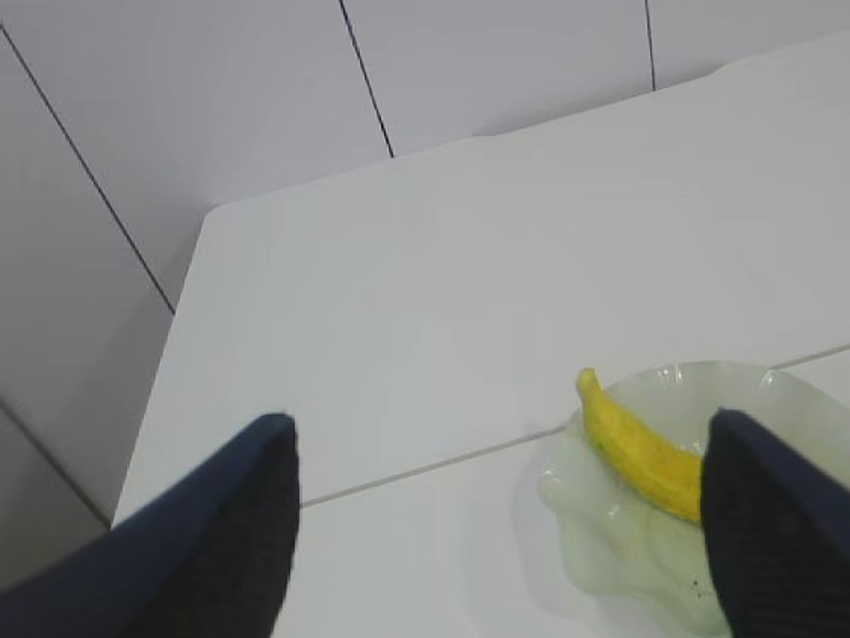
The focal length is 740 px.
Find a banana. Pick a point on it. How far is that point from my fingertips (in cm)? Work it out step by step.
Where the fingertips would meet: pixel (499, 463), depth: about 12.0 cm
Banana: pixel (663, 473), depth: about 50.9 cm
Forward = object depth - fingertip depth = 50.9 - 12.0 = 38.9 cm
Right of the fingertips: about 11.8 cm
Down from the fingertips: about 10.9 cm
Straight-line distance = sqrt(forward^2 + right^2 + down^2) = sqrt(38.9^2 + 11.8^2 + 10.9^2) = 42.1 cm
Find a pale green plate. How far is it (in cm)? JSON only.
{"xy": [623, 549], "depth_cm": 50.1}
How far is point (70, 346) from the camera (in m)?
1.21
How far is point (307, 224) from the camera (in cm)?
100.1
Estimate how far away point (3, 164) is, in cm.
102.6
